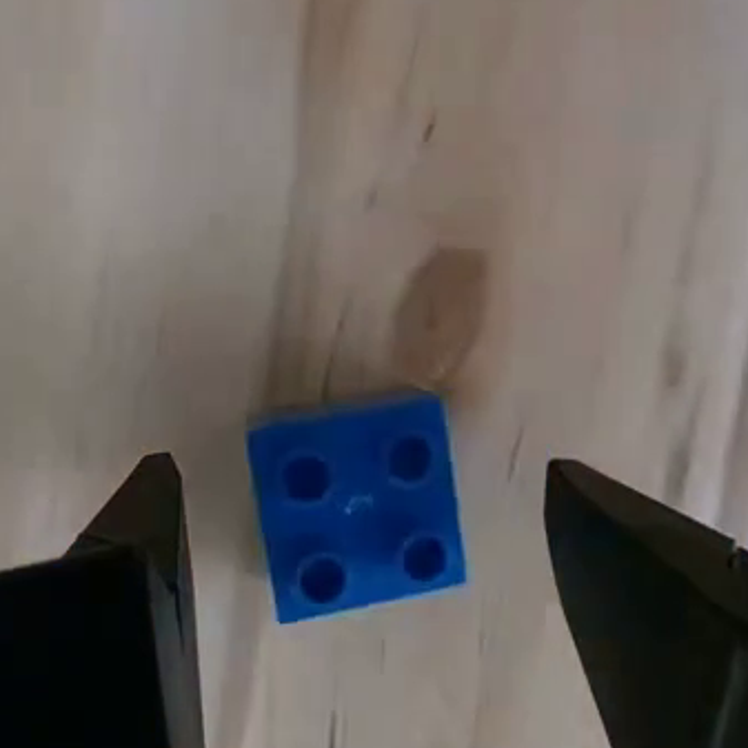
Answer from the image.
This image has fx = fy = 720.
> How wide does the hand have to open to take the small blue block? (Unit: cm) Reply in plain English.
My estimate is 3.1 centimeters.
